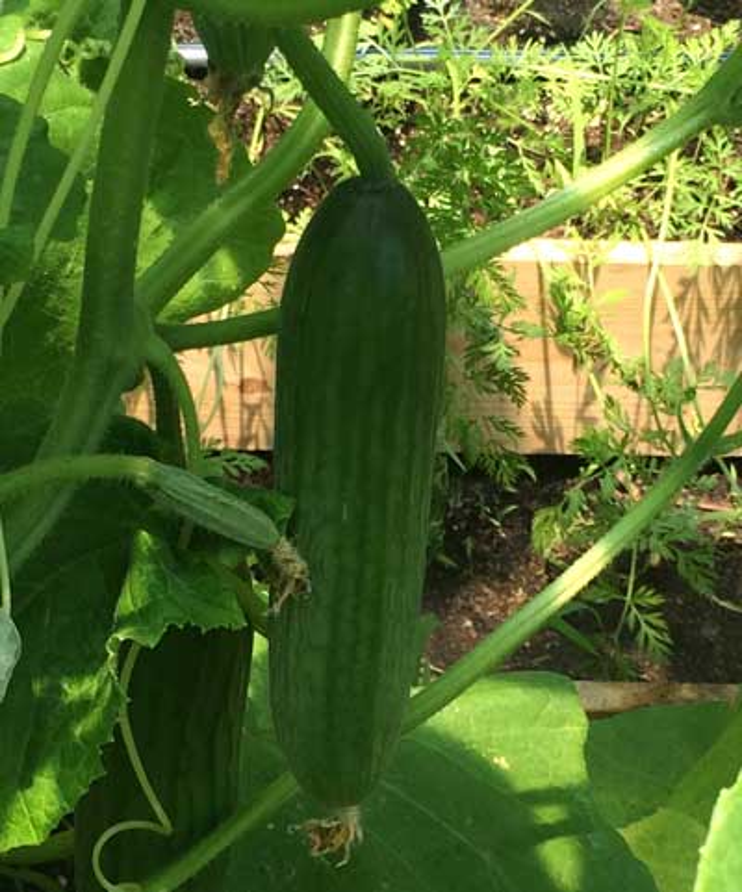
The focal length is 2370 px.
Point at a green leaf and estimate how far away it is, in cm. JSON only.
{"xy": [460, 805], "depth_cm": 81.9}
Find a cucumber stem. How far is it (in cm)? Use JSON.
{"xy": [247, 188], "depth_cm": 65.9}
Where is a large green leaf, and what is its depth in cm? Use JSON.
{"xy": [190, 199], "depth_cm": 72.2}
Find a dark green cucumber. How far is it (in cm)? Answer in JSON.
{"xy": [353, 479], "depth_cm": 60.6}
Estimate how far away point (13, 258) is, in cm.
55.8
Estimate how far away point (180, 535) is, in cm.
64.3
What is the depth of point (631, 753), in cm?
94.0
